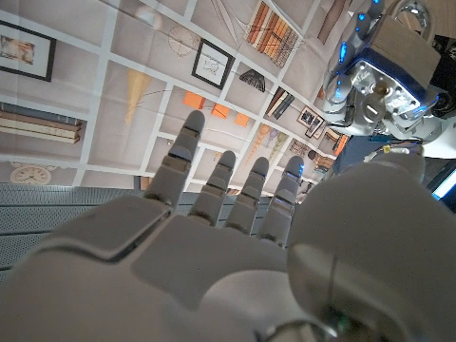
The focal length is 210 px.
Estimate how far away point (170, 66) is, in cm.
58.3
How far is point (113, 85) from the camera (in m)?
0.549
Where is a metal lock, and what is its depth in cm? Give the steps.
Location: (396, 60)
Endpoints: (371, 34), (432, 74)
Apparent span = sqrt((432 - 371)**2 + (74 - 34)**2) = 73 px
True span ~ 4.6 cm
Distance from the camera = focal length * true span / apparent span = 210 * 4.6 / 73 = 13.2 cm
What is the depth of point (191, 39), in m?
0.570
